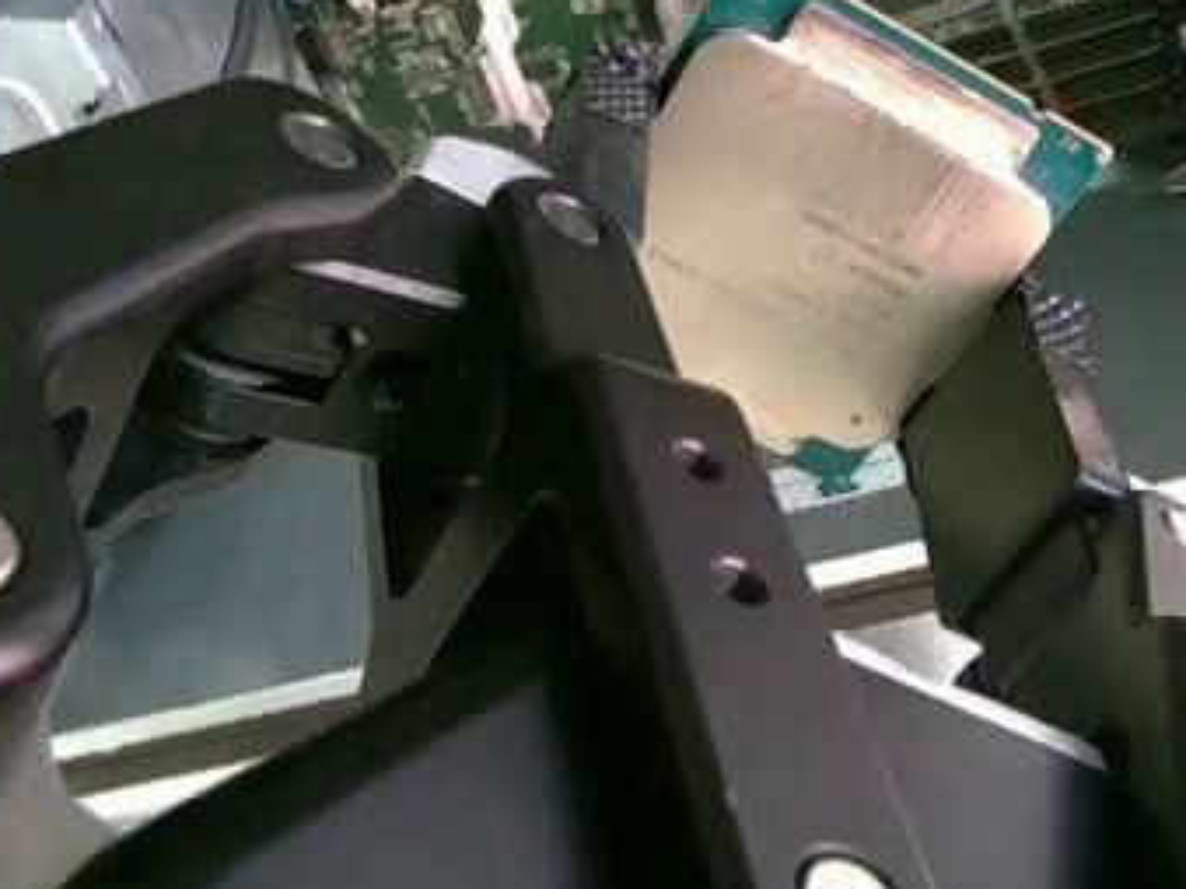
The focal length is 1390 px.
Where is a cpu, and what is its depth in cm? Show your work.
Position in the image: (858, 176)
Opposite edges: (650, 127), (979, 321)
Apparent size = √((979 - 650)² + (321 - 127)²) = 382 px
Actual size ≈ 4.1 cm
Distance = focal length · actual size / apparent size = 1390 · 4.1 / 382 = 14.9 cm
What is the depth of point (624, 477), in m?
0.083
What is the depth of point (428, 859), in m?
0.063
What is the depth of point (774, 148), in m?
0.139
